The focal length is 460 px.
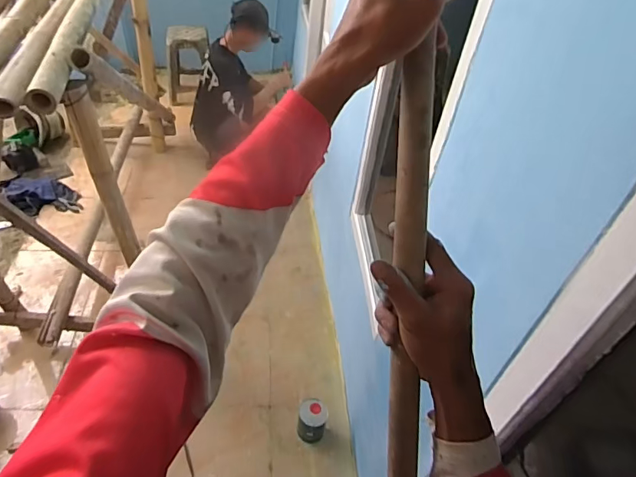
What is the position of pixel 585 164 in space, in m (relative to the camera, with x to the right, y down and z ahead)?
(0.278, -0.077, 0.500)

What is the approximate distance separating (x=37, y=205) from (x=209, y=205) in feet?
7.886

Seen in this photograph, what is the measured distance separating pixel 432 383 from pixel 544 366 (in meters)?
0.222

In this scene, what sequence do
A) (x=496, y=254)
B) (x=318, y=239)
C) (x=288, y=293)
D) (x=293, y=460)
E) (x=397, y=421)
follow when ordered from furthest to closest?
(x=318, y=239) > (x=288, y=293) > (x=293, y=460) > (x=496, y=254) > (x=397, y=421)

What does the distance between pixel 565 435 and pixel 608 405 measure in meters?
0.198

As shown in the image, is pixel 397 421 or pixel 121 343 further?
pixel 397 421

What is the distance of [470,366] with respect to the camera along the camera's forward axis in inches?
16.53

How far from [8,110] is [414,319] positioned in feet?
3.609

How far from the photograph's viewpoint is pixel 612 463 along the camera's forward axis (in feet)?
5.376

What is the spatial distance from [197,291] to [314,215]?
82.38 inches

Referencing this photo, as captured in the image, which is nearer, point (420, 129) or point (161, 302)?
point (161, 302)

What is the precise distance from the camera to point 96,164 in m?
1.289

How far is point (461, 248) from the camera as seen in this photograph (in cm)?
77.9

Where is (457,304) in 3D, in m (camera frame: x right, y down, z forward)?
(0.123, 0.058, 0.418)

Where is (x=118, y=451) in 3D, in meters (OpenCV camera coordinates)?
(-0.116, 0.123, 0.259)

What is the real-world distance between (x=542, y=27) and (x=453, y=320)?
38.7 centimetres

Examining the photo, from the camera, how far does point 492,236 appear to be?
0.687 meters

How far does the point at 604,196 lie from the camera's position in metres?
0.474

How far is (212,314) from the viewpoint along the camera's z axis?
35.9 centimetres

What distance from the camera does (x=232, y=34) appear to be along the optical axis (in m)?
2.392

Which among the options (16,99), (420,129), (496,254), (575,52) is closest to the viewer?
(420,129)

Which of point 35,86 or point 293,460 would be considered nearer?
point 35,86

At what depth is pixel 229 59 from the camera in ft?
8.118
